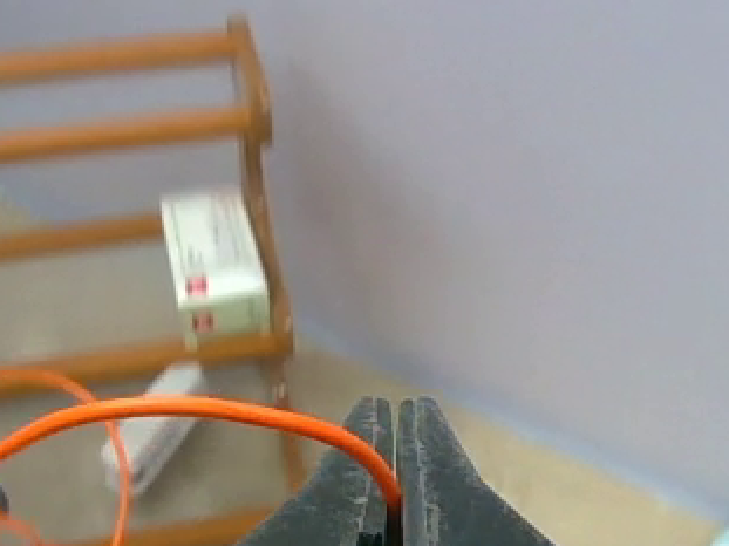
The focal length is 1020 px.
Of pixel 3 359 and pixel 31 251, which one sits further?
pixel 31 251

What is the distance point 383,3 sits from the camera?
2.054 feet

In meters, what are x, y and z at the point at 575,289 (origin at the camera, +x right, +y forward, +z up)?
(0.141, 0.676, -0.011)

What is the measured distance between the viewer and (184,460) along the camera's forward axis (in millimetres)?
759

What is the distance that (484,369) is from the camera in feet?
2.53

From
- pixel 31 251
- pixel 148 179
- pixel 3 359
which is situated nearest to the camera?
pixel 3 359

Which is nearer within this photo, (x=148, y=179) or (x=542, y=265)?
(x=542, y=265)

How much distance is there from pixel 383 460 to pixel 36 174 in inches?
35.12

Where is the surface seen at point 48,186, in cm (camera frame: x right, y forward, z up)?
(-28.7, 94.1, 7.8)

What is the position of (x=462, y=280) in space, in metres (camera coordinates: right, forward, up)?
(0.071, 0.730, -0.006)

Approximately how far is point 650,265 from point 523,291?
0.10m

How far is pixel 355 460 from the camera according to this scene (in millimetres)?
115

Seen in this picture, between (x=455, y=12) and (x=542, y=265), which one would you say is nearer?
(x=455, y=12)

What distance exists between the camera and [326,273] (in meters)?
0.81

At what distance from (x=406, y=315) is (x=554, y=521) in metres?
0.19

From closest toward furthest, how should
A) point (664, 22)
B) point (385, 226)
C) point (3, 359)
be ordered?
1. point (664, 22)
2. point (3, 359)
3. point (385, 226)

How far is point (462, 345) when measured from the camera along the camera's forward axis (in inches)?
30.35

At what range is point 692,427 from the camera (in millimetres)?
692

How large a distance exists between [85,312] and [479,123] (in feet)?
0.93

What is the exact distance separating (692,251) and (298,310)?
355mm

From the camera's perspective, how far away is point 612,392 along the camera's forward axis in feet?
2.34

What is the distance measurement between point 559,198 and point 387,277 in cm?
17.4

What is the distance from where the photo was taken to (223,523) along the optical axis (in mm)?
693
